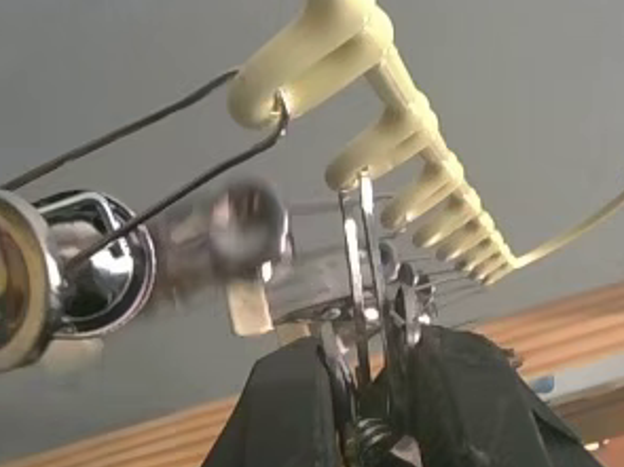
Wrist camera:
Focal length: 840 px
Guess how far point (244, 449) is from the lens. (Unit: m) 0.078 meters or so.
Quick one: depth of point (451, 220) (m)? Close to 0.182 meters.
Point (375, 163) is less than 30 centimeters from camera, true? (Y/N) Y
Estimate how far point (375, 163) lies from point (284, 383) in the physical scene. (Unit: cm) Roughly 4.7 centimeters.
